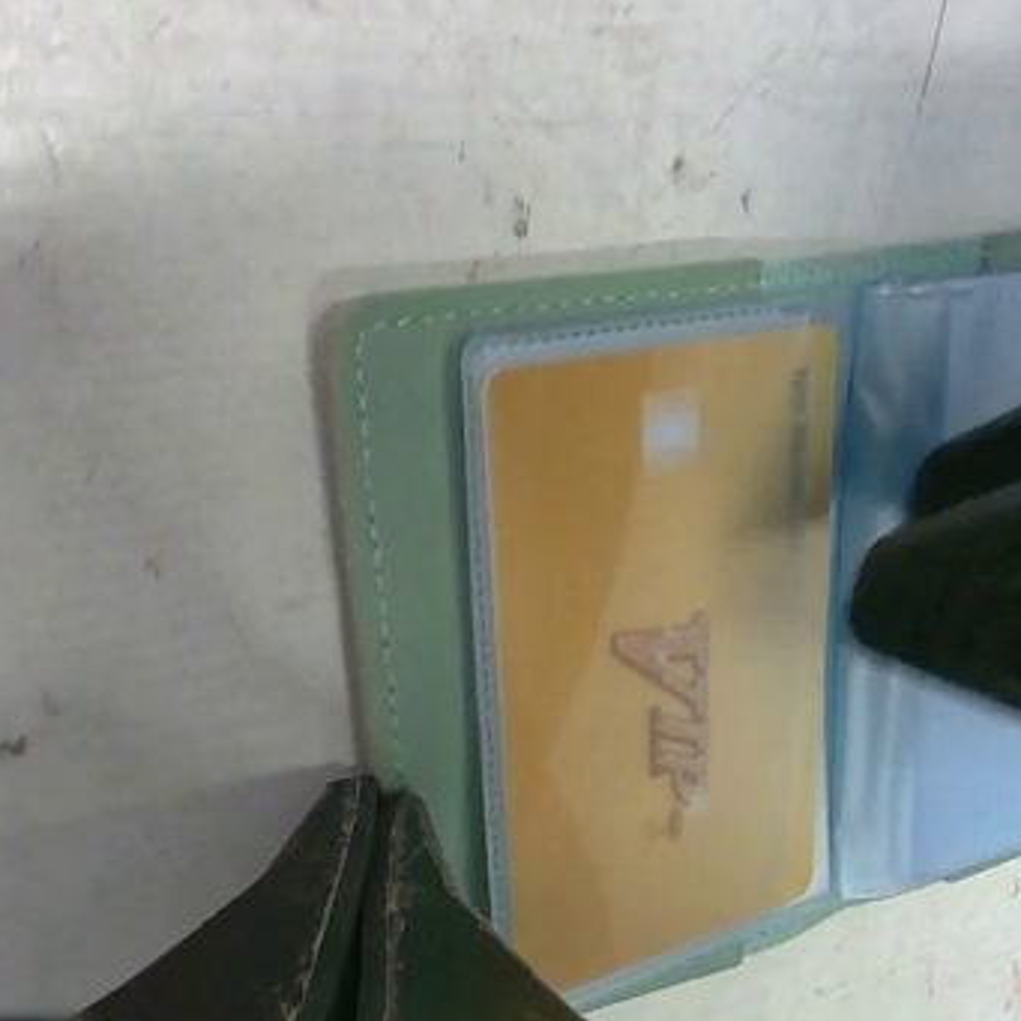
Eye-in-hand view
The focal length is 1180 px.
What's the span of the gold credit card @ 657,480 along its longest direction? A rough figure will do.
9 cm

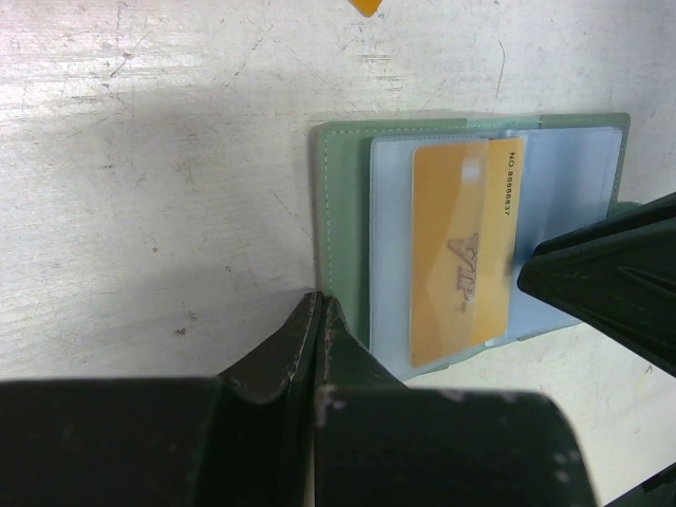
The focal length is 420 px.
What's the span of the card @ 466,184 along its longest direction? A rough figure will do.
9 cm

